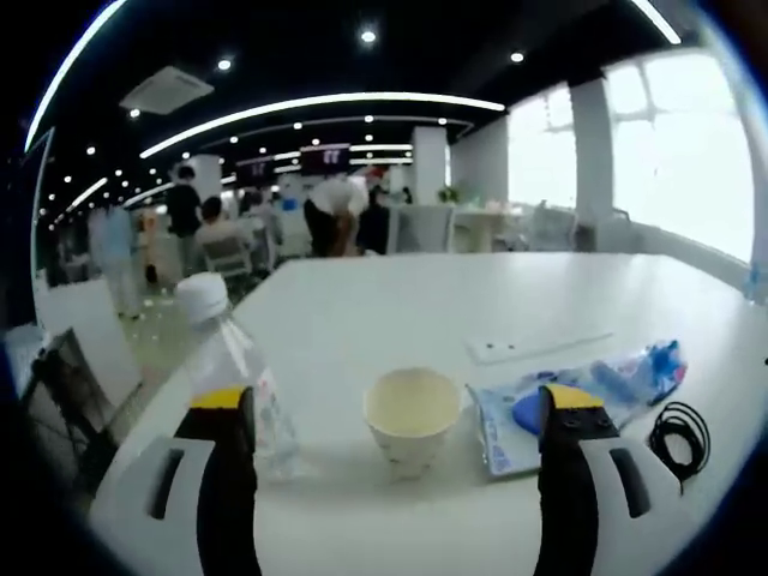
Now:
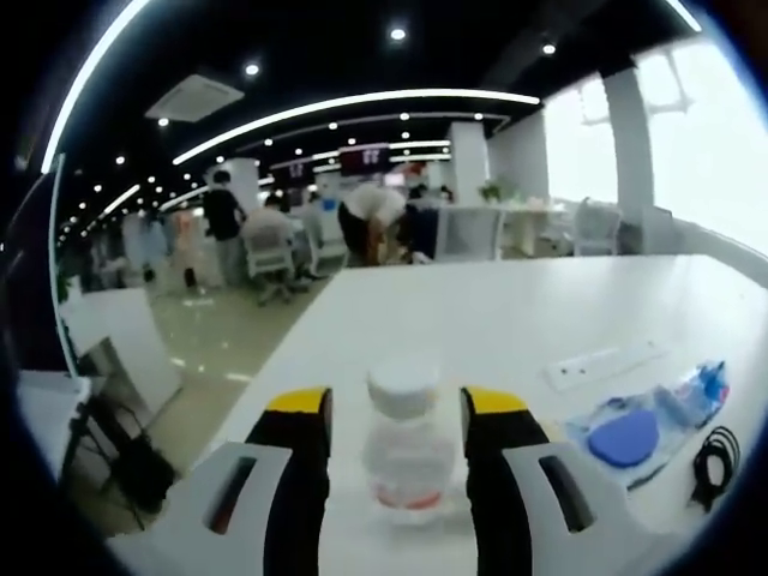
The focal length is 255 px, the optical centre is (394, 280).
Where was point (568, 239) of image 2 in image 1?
[523, 240]
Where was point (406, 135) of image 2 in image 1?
[369, 137]
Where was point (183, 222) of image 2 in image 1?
[146, 219]
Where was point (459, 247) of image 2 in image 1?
[410, 244]
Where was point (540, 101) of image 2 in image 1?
[505, 108]
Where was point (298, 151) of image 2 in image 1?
[262, 150]
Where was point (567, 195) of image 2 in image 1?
[525, 199]
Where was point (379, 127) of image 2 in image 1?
[343, 129]
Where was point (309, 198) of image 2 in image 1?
[270, 198]
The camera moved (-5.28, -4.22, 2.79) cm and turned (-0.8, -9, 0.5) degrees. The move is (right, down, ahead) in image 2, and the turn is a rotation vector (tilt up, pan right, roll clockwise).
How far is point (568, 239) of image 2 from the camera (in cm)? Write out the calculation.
Same point in image 1: (523, 240)
Lens distortion: too large to triangulate
Depth ~ 194.4 cm
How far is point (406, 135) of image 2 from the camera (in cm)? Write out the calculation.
Same point in image 1: (369, 137)
Lens distortion: too large to triangulate
Depth ~ 511.8 cm
